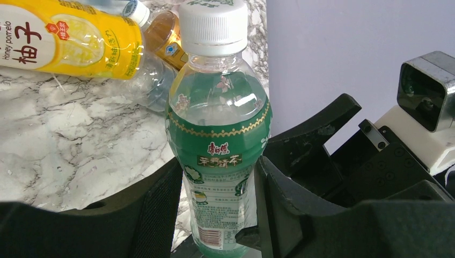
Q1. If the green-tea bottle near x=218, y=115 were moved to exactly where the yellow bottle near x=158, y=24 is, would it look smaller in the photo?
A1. yes

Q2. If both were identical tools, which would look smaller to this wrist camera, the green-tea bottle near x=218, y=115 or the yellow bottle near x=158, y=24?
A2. the yellow bottle

